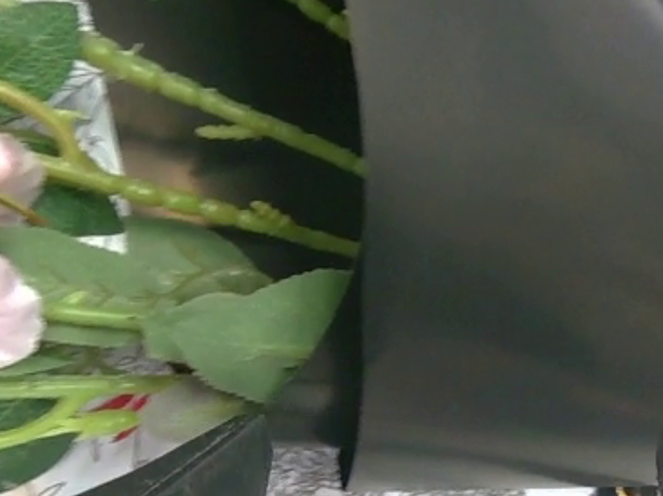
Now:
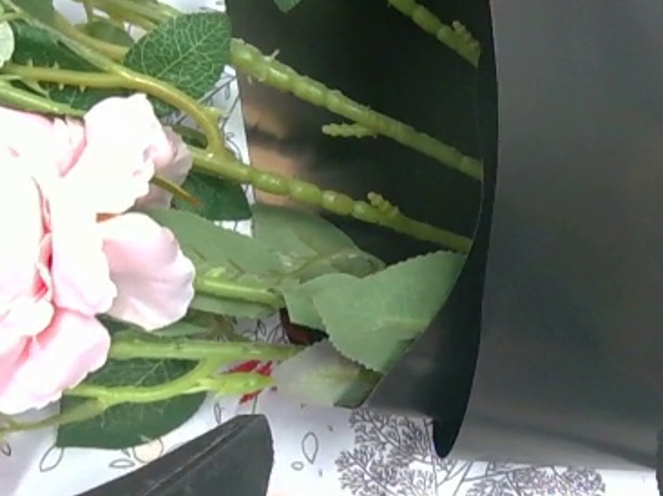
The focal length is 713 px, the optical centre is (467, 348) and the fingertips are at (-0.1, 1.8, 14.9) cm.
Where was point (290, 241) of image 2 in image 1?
[170, 257]
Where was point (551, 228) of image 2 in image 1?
[440, 246]
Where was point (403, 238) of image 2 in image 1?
[298, 248]
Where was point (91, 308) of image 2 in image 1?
out of view
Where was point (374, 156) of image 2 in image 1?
[263, 159]
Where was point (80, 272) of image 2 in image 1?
out of view
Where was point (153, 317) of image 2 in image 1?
out of view
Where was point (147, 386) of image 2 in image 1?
out of view
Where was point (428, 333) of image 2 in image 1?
[315, 359]
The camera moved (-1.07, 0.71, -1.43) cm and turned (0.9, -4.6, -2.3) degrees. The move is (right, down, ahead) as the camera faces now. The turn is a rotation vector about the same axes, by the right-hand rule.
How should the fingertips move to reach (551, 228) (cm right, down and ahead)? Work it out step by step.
Same point in image 1: (440, 246)
Lens distortion: small
Corrected for the turn = (440, 246) rotated by (-0.9, 4.6, 2.3) degrees = (501, 258)
Parallax in x = 501 − 551 = -50 px
Pixels from centre = 501 − 467 = 34 px
Depth = (focal length × move right − pixels from centre × move ahead) / parallax = (713 × (-1.07) − 34 × (-1.43)) / (-50) = (-762.91 − (-48.62)) / (-50) = -714.29 / (-50) = 14.3 cm
Right of the camera = (x − centre x) × depth / focal length = (551 − 467) × 14.3 / 713 = 1.7 cm
Down from the camera = (y − centre y) × depth / focal length = (228 − 348) × 14.3 / 713 = -2.4 cm
From the fingertips = (right, down, depth) − fingertips = (1.7, -2.4, 14.3) − (-0.1, 1.8, 14.9) = (1.8, -4.2, -0.6) cm
If I closed now, would that point be between the fingertips? no
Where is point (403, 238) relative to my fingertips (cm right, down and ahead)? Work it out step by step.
Same point in image 1: (298, 248)
Lens distortion: small
Corrected for the turn = (298, 248) rotated by (-0.9, 4.6, 2.3) degrees = (362, 255)
Parallax in x = 362 − 403 = -41 px
Pixels from centre = 362 − 467 = -105 px
Depth = (focal length × move right − pixels from centre × move ahead) / parallax = (713 × (-1.07) − (-105) × (-1.43)) / (-41) = (-762.91 − 150.15) / (-41) = -913.06 / (-41) = 22.3 cm
Right of the camera = (x − centre x) × depth / focal length = (403 − 467) × 22.3 / 713 = -2.0 cm
Down from the camera = (y − centre y) × depth / focal length = (238 − 348) × 22.3 / 713 = -3.4 cm
From the fingertips = (right, down, depth) − fingertips = (-2.0, -3.4, 22.3) − (-0.1, 1.8, 14.9) = (-1.9, -5.2, 7.4) cm
If I closed now, would that point be between the fingertips? no
